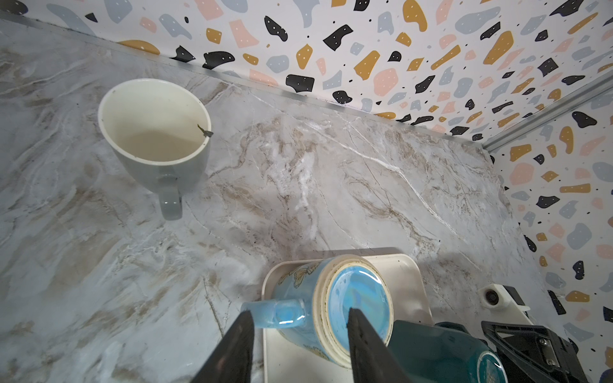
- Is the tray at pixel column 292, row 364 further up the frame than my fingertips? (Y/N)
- N
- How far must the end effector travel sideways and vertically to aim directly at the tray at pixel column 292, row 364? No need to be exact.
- left 0.01m / down 0.18m
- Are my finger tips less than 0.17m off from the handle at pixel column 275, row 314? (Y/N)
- Y
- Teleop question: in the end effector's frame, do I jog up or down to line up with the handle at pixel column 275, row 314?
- down
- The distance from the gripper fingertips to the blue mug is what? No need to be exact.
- around 0.08m
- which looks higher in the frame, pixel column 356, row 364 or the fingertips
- the fingertips
